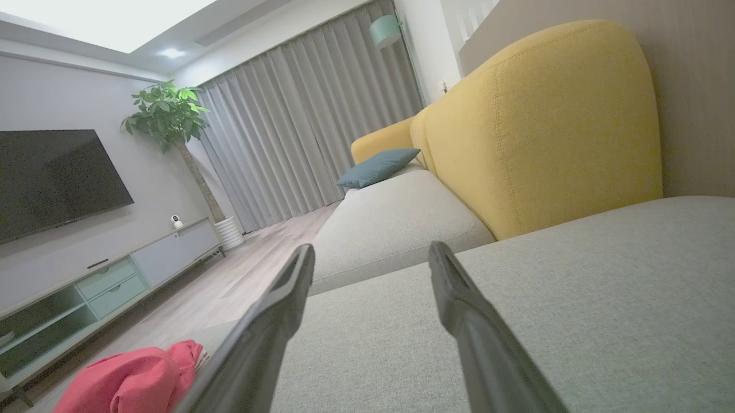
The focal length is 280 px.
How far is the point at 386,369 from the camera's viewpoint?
0.927 ft

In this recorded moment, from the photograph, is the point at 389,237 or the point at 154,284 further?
the point at 154,284

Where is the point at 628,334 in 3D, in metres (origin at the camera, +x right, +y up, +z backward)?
(0.214, -0.087, -0.224)

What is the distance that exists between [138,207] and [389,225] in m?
2.997

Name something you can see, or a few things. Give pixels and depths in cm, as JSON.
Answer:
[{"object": "garment", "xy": [135, 378], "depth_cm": 30.5}]

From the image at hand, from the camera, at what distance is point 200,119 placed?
3.204 metres

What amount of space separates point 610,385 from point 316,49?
409.7 centimetres

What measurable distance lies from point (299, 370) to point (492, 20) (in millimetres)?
1339

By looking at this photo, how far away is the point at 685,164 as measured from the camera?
479mm

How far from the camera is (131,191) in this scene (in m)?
2.688

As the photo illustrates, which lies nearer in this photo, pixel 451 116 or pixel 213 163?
pixel 451 116

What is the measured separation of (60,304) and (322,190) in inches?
110.88

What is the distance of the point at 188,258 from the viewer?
2.670 metres

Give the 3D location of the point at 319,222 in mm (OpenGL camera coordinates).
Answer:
(-531, 81, -3122)

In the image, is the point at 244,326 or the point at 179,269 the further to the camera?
the point at 179,269

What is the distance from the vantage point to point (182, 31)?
296.5 cm

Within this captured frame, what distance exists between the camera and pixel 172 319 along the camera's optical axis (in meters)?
1.841

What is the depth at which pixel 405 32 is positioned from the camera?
124.43 inches
